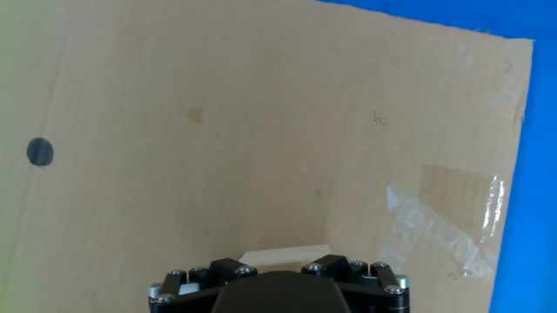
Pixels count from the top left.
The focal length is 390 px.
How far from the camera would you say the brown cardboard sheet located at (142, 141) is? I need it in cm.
roughly 30.2 centimeters
